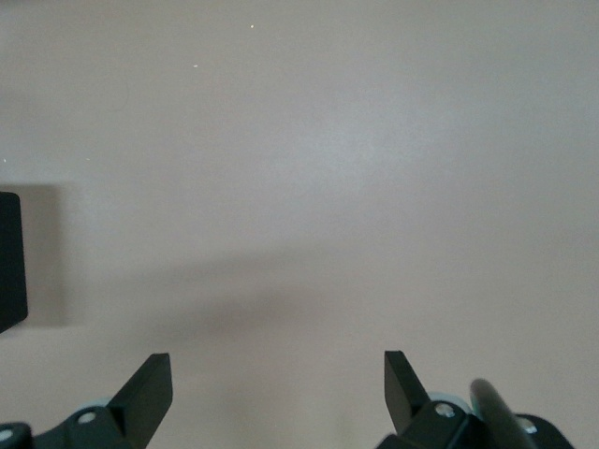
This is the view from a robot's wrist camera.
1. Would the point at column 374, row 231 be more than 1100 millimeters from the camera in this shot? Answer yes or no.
no
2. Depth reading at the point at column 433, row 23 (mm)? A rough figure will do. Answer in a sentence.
The camera is separated from the point at column 433, row 23 by 592 millimeters.
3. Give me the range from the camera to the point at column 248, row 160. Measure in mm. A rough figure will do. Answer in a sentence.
Measured from the camera, the point at column 248, row 160 is 612 millimeters away.
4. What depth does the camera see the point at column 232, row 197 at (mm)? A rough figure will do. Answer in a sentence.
Judging by eye, the point at column 232, row 197 is 618 millimeters from the camera.
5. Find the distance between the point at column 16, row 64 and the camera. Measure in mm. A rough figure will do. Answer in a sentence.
The point at column 16, row 64 has a depth from the camera of 597 millimeters.
